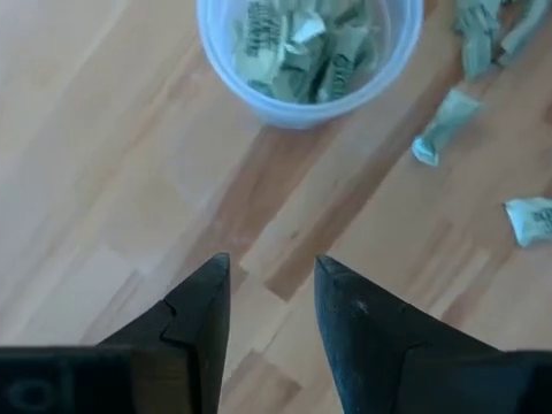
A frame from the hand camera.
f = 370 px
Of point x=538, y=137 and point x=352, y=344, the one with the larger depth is point x=538, y=137.
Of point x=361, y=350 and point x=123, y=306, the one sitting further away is point x=123, y=306.
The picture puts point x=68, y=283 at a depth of 10.1 inches.
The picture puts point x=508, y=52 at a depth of 10.1 inches.
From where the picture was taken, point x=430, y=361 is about 2.2 inches away.
